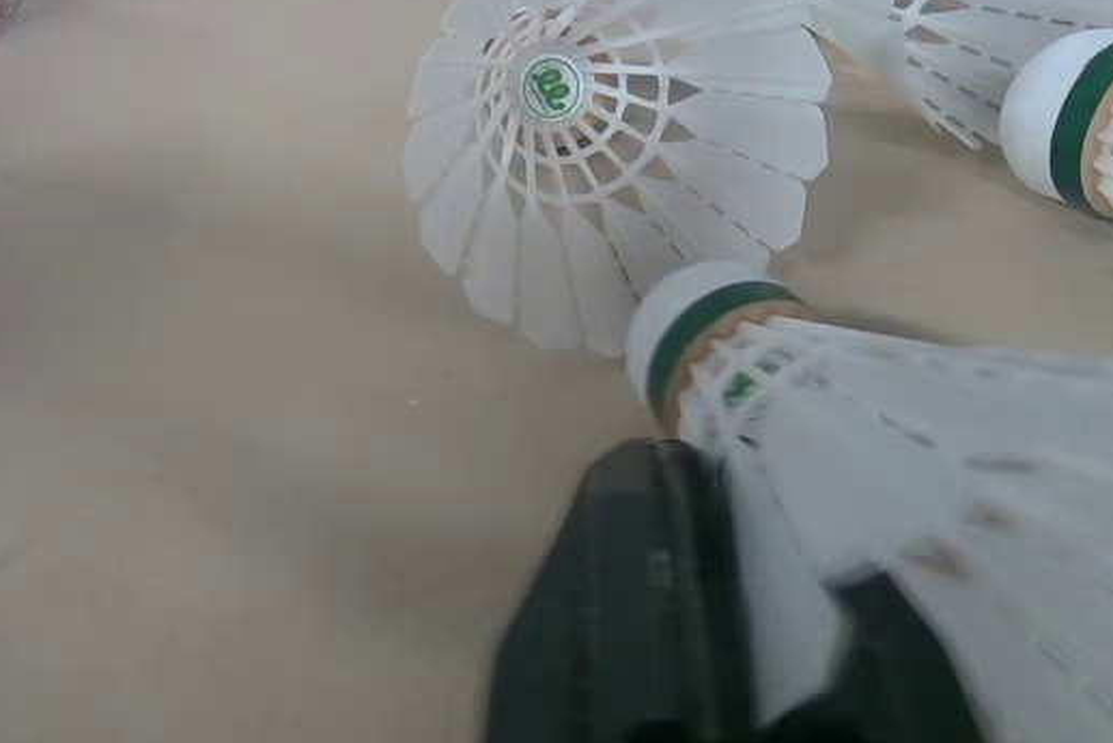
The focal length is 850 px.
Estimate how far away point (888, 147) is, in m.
0.17
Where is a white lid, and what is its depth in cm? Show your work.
Location: (700, 281)
Endpoints: (627, 365), (736, 263)
Apparent span = √((736 - 627)² + (365 - 263)²) = 149 px
Physical span ≈ 2.0 cm
Distance = focal length × physical span / apparent span = 850 × 2.0 / 149 = 11.4 cm
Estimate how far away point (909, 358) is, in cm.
8.7
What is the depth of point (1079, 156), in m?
0.13
